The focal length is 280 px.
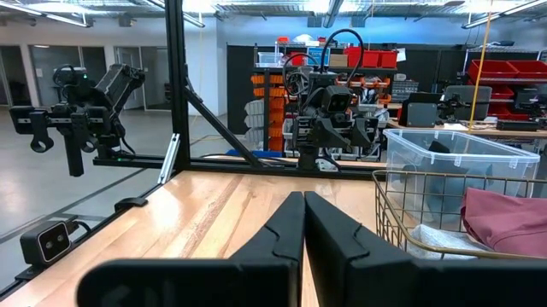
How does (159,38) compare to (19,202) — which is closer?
(19,202)

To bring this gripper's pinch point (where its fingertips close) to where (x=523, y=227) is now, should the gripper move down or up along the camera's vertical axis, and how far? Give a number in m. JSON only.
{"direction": "down", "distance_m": 0.063}

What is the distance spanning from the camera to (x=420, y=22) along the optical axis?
4.87 metres

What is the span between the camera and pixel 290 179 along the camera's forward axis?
750 mm

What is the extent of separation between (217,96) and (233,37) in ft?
3.88

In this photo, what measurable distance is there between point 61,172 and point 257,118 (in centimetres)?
232.4

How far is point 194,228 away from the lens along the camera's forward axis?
1.615 ft

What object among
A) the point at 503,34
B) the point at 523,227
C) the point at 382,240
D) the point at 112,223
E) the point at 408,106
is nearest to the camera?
the point at 382,240

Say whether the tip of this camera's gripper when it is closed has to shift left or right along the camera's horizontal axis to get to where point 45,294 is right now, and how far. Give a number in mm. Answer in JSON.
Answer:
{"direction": "left", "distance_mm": 290}

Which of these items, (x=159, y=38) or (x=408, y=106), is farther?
(x=159, y=38)

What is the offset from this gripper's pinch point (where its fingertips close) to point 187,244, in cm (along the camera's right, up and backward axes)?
(-15.1, -12.6, -33.6)

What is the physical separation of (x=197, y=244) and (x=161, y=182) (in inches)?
12.20

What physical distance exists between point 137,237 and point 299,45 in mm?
3634

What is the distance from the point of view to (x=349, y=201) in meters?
0.62

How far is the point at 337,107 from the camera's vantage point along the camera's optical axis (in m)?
0.57

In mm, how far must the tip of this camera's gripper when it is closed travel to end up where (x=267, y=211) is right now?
463

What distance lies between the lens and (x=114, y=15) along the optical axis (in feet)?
16.14

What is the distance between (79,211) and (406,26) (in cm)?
550.8

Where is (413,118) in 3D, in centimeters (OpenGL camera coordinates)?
(110.1, 29.2, -218.3)

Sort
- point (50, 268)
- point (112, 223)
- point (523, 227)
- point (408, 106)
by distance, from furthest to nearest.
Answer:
point (408, 106)
point (112, 223)
point (50, 268)
point (523, 227)

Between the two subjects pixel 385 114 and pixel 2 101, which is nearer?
pixel 385 114

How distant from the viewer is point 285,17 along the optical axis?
5.22 m

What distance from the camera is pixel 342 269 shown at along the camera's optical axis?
2.43 inches

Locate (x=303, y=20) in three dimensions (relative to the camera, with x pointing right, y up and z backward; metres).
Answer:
(0.554, 2.561, -5.215)

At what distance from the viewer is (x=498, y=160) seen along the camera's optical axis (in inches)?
16.93

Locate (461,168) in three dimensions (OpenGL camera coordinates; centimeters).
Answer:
(30.0, -2.2, -43.9)

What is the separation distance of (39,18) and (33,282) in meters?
6.34
